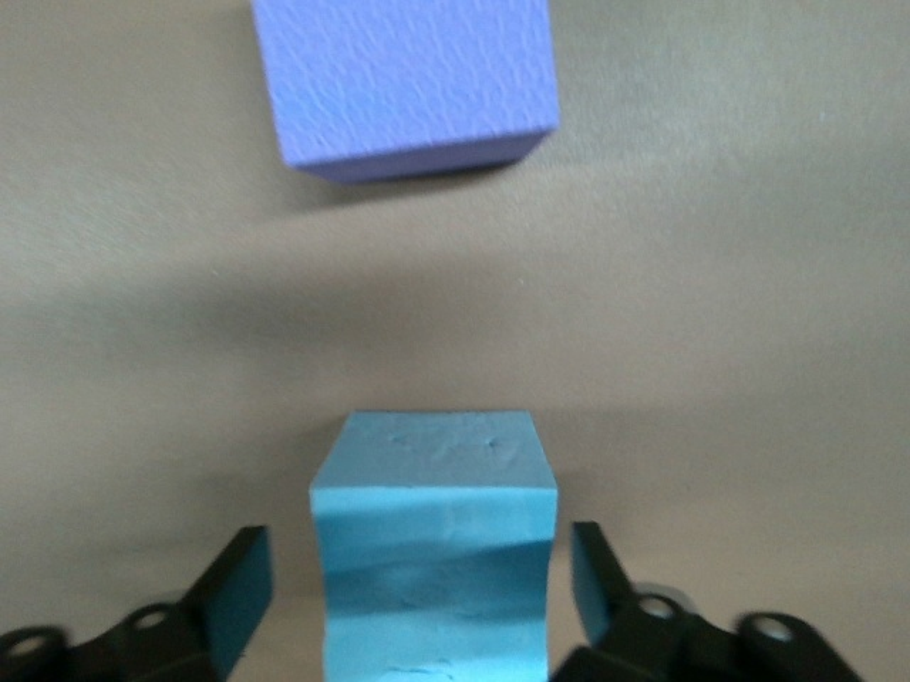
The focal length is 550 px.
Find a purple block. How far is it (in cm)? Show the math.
Pixel: (403, 87)
Edge pixels: (269, 91), (558, 91)
Size in pixels = 558 - 269 = 289 px
Physical size ~ 6.0 cm
Depth = focal length * physical size / size in pixels = 550 * 6.0 / 289 = 11.4 cm
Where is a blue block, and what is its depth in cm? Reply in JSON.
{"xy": [431, 547], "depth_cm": 13.4}
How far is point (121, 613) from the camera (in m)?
0.207
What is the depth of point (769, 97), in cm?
16.8
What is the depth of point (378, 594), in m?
0.136
